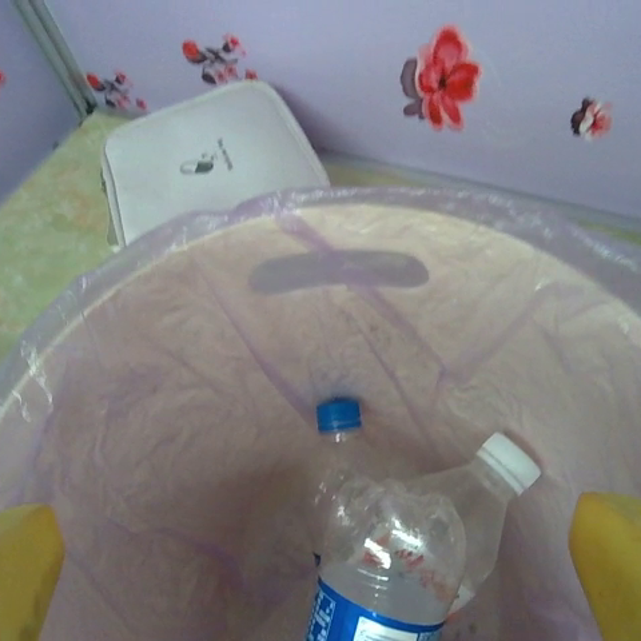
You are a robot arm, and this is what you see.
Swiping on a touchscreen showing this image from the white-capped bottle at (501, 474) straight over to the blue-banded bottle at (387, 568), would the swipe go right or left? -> Left.
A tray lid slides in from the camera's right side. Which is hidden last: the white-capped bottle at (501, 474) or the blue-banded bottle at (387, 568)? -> The blue-banded bottle.
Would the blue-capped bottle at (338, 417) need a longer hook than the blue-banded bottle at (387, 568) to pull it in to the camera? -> Yes.
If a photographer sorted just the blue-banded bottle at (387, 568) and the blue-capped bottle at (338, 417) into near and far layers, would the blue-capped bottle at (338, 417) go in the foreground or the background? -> The background.
